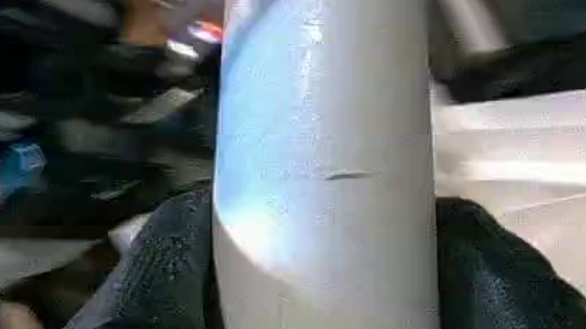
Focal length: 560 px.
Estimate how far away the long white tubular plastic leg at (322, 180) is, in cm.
9.3
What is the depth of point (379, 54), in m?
0.091
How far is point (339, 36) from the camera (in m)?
0.091
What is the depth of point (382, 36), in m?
0.092
